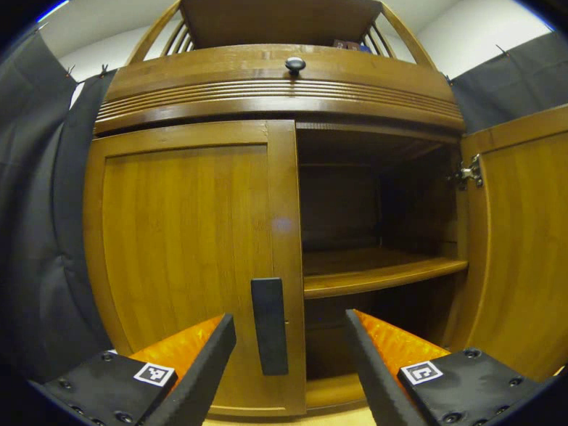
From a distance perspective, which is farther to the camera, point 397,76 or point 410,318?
point 410,318

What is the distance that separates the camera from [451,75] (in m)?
0.886

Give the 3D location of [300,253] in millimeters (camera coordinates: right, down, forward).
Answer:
(18, 51, 253)

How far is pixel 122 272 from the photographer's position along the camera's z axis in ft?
0.739

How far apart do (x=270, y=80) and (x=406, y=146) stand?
0.246 m

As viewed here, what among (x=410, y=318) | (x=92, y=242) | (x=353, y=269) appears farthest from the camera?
(x=410, y=318)

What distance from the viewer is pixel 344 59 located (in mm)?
264

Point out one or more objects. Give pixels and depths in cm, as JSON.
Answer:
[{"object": "brown wooden double-door shoe cabinet", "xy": [278, 84], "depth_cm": 25.3}, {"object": "metal hinge", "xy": [467, 173], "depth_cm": 25.9}, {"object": "wooden inner shelf", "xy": [380, 273], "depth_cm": 30.5}]

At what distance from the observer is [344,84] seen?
25.9 cm

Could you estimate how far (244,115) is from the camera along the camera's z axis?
25.0cm

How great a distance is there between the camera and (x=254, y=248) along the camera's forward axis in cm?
24.8

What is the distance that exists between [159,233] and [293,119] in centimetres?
21.7

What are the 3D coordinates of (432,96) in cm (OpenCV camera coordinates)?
(23.1, -20.7, 26.4)

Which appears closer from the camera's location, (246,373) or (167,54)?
(246,373)

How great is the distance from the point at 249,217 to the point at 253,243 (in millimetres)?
33

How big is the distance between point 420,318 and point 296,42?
3.226 ft

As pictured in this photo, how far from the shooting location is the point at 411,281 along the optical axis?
0.269 meters

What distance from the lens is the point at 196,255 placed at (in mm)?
240
